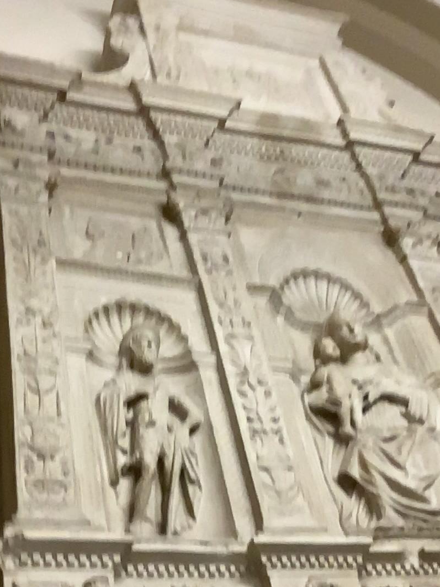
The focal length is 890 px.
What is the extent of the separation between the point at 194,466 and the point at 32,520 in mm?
484

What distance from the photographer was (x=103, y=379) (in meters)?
2.24

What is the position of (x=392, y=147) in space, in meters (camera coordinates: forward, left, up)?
(3.48, -0.66, 0.56)

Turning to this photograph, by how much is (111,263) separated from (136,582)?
41.6 inches

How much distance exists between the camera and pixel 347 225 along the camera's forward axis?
311 cm

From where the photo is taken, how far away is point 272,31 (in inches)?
152

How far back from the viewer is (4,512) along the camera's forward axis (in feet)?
6.73

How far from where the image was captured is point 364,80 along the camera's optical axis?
376cm

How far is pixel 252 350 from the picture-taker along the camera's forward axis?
2428 mm

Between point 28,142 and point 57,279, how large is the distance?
1.71ft

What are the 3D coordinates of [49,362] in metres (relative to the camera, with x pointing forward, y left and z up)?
(2.15, 0.42, -0.17)

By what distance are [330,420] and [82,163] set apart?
1138 millimetres

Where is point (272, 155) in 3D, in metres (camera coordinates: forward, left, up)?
(3.27, -0.19, 0.49)

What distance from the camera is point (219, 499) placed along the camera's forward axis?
2081mm

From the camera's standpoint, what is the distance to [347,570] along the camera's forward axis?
198cm

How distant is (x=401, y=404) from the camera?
97.9 inches
